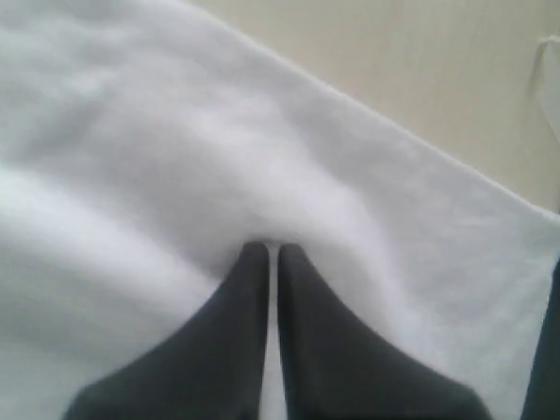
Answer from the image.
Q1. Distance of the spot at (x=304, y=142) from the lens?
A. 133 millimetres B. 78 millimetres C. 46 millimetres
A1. A. 133 millimetres

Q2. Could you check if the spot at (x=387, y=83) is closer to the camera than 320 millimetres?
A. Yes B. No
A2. A. Yes

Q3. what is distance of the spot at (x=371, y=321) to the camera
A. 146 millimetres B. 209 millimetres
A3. A. 146 millimetres

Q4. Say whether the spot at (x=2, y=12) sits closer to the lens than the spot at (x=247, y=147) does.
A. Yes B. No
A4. A. Yes

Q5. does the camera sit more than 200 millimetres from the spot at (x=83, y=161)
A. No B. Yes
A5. A. No

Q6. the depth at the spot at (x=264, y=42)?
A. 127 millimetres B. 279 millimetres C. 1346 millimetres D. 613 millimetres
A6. A. 127 millimetres

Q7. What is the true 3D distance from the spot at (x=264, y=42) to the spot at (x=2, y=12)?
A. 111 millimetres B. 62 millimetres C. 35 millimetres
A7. B. 62 millimetres

